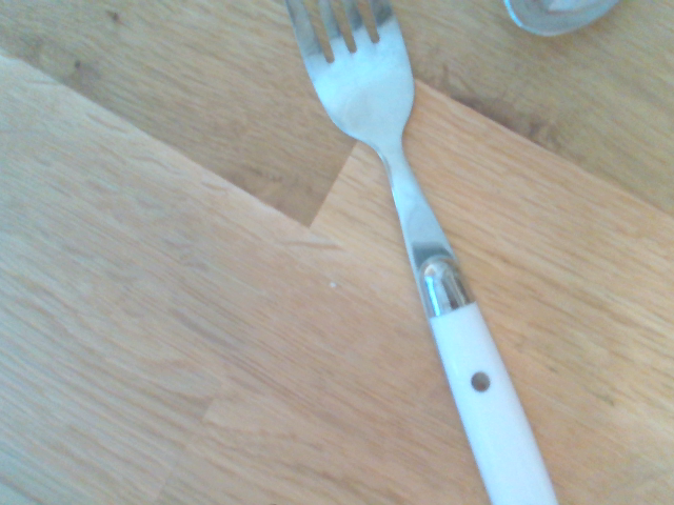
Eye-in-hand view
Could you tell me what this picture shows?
A metal fork with a white handle lies on a wooden surface, with part of a shiny, rounded object visible at the top right.
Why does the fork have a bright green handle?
The handle is white, not green.
How far does the surface at <524, 275> lie from the point of view of this shot in centimetres? Reply in plain English.
From where the picture was taken, the surface at <524, 275> is about 17.0 cm away.
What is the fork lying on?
The fork is lying on a wooden surface.
How much distance separates the camera from the fork at <405, 210> in centimetres? Reply in plain English.
The distance between the lens and the fork at <405, 210> is 17.1 cm.
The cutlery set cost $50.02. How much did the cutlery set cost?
$50.02
